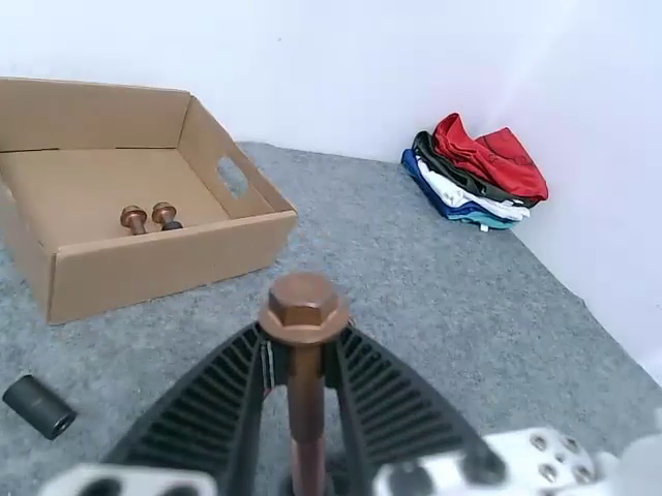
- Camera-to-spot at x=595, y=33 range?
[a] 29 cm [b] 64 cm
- b
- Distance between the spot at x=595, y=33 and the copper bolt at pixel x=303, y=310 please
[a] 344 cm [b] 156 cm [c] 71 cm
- c
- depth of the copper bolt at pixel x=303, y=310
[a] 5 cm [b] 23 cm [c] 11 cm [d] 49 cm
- c
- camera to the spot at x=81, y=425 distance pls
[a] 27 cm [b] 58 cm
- a
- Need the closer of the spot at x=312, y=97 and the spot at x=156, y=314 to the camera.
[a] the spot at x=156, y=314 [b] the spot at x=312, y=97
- a
